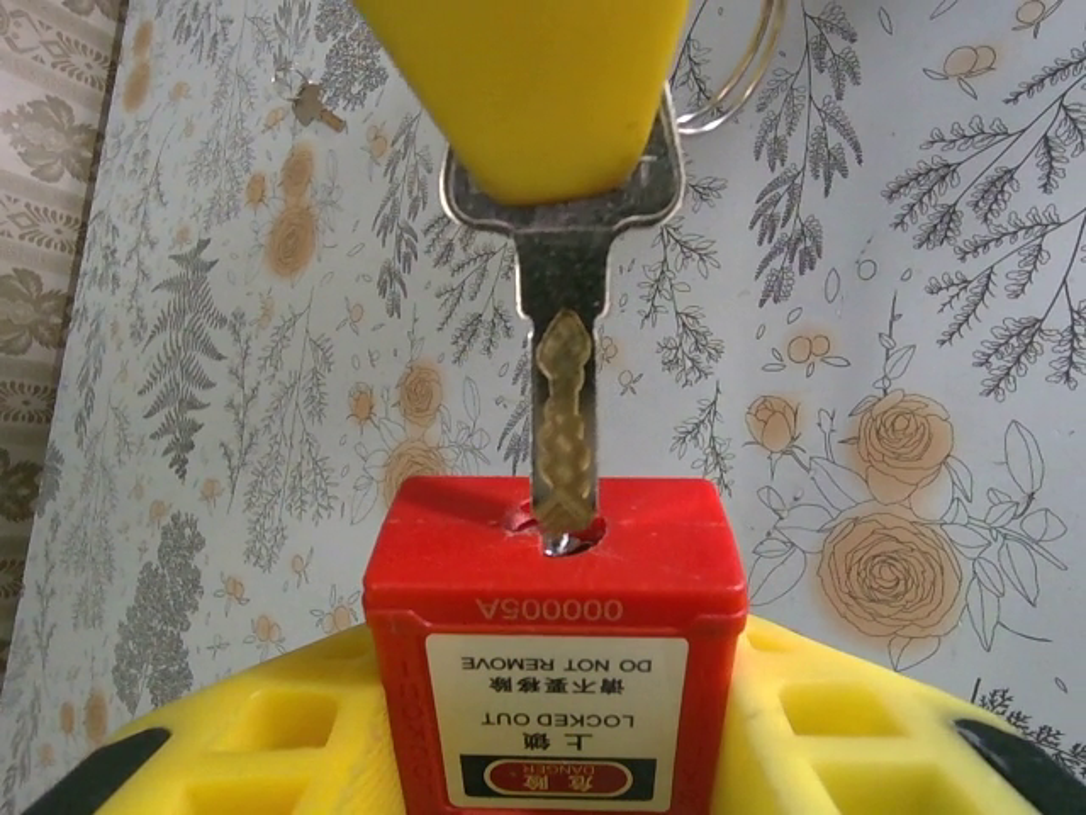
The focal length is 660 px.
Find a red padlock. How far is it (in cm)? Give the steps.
Pixel: (552, 683)
Edge pixels: (377, 646), (735, 646)
Span in pixels = 735 - 377 = 358 px
Physical span ≈ 3.6 cm
Distance from the camera = focal length · physical span / span in pixels = 660 · 3.6 / 358 = 6.6 cm
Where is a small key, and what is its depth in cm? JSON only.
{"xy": [311, 109], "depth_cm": 38.3}
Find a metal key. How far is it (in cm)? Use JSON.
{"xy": [564, 241], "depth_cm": 6.7}
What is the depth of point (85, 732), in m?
0.429
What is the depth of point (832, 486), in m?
0.209
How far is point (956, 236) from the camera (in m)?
0.199
